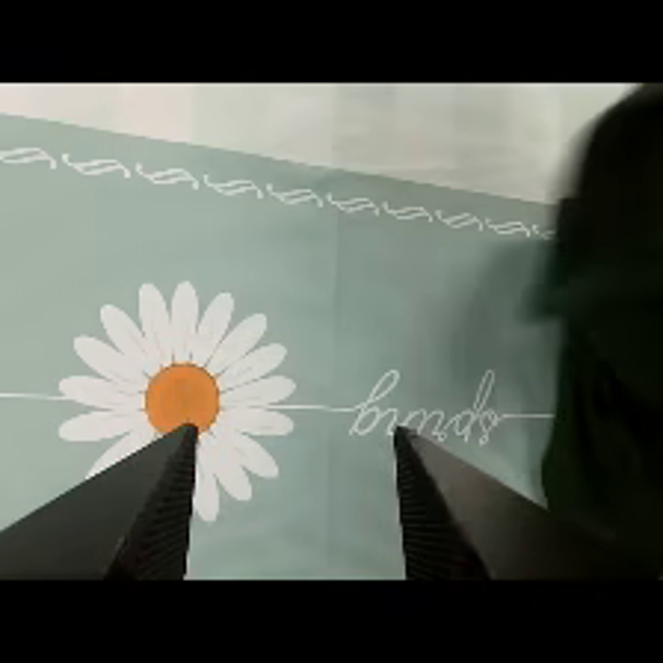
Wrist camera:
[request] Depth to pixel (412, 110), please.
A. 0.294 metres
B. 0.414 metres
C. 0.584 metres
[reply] B. 0.414 metres
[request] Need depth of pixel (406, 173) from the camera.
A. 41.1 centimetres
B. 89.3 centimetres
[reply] A. 41.1 centimetres
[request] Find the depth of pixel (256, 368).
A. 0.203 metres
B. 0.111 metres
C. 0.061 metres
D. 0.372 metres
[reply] D. 0.372 metres
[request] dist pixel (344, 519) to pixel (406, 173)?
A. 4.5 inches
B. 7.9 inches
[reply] B. 7.9 inches
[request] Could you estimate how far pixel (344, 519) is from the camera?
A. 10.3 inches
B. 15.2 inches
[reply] B. 15.2 inches
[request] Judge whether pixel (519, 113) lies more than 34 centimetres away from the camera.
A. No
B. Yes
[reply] B. Yes
